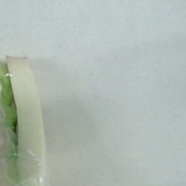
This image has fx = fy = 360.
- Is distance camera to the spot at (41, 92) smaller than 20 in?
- yes
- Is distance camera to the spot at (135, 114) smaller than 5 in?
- no
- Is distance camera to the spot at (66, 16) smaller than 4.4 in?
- no
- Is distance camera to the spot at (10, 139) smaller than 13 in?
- yes
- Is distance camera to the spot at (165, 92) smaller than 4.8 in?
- no
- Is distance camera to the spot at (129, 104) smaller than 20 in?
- yes
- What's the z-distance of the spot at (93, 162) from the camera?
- approx. 8.2 in
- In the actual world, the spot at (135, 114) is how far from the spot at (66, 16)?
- approx. 2.7 in
